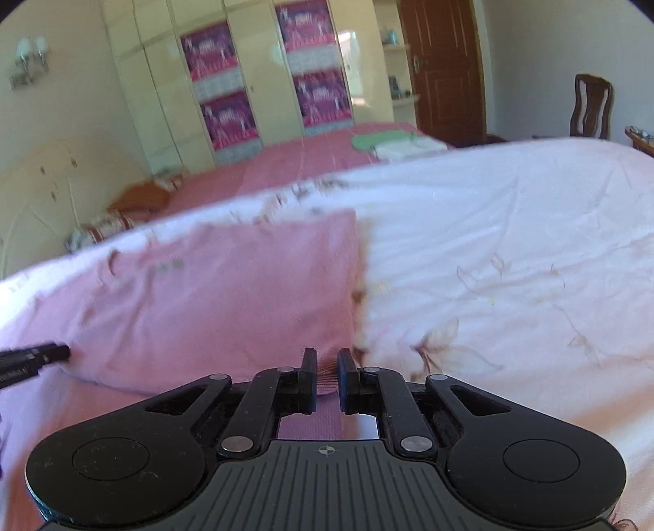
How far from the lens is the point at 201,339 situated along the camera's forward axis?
0.709ft

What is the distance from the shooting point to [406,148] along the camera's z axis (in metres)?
1.151

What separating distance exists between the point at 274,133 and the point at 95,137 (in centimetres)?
134.2

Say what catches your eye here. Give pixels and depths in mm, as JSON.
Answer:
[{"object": "white floral sheet", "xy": [511, 245], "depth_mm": 229}, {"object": "sweater", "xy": [225, 294], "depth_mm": 252}]

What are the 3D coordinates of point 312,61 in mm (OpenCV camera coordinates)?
(-122, -1628, 1802)

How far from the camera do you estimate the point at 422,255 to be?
0.244m

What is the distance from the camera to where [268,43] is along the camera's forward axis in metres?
1.669

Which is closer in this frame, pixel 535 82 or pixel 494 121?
pixel 535 82

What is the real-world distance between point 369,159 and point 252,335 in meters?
1.115

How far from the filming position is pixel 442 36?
6.460 feet

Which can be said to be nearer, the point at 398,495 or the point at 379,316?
the point at 398,495

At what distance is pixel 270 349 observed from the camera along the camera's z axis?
196 millimetres

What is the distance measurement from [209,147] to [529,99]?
2.722 metres

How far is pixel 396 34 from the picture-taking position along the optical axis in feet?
6.282

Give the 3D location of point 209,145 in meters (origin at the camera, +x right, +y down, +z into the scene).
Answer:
(-0.942, -1.093, 2.095)

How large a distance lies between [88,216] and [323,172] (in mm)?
1339

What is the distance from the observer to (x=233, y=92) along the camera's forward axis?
1.874m

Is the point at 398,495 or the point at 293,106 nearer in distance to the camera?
the point at 398,495
